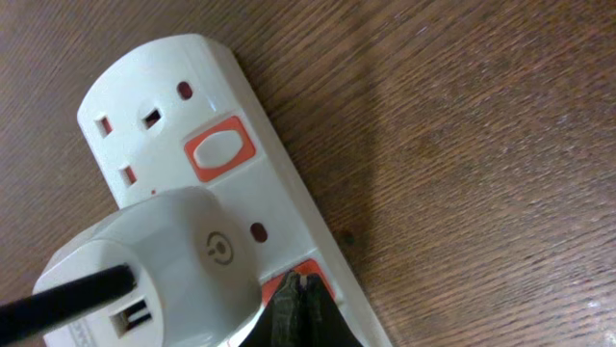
Find a white adapter. Give the pixel, then the depth in inches.
(165, 260), 3.0 inches
Straight-line distance, the point at (273, 112) to the point at (142, 144) in inches? Just the number.
2.0
How far is the point at (80, 95) from me, looking through this camera in inches? Just the number.
6.5
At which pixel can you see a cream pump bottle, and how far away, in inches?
not in view
Point to a socket, then give the depth in inches.
(241, 153), 4.1 inches
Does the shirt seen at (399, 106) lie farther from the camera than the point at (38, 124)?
not in frame
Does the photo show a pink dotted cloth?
no
